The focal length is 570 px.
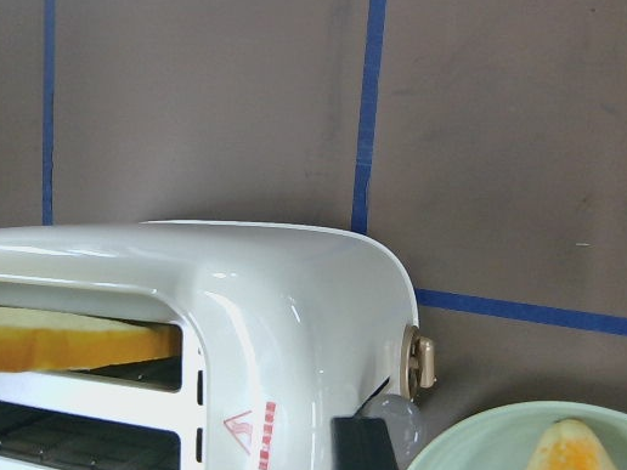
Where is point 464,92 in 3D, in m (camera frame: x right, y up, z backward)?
(0.085, 0.080, -0.319)

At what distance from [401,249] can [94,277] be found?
0.18 m

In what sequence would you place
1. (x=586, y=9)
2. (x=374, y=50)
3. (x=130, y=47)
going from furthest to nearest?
1. (x=130, y=47)
2. (x=374, y=50)
3. (x=586, y=9)

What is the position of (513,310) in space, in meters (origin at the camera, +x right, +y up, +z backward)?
(0.114, -0.043, -0.320)

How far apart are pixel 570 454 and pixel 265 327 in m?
0.19

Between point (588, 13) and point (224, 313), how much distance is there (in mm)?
244

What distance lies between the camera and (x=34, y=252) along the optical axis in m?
0.23

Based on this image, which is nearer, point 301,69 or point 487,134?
point 487,134

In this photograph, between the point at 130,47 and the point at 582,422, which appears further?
the point at 130,47

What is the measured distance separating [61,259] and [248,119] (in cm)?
17.5

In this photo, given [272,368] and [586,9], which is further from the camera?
[586,9]

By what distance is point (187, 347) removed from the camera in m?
0.21

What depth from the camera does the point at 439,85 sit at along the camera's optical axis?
32.3 centimetres

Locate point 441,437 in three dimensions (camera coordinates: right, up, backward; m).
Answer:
(0.072, -0.114, -0.313)

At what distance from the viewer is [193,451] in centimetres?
21.0

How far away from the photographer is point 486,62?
1.028 ft

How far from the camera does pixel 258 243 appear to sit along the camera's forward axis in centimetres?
22.2

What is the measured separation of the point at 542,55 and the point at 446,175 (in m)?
0.08

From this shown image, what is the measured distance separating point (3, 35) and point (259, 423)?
0.38m

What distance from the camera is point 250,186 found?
1.213ft

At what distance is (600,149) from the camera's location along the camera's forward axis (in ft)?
0.98

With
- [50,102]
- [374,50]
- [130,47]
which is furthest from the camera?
[50,102]

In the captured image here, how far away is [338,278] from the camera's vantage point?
22.8 centimetres
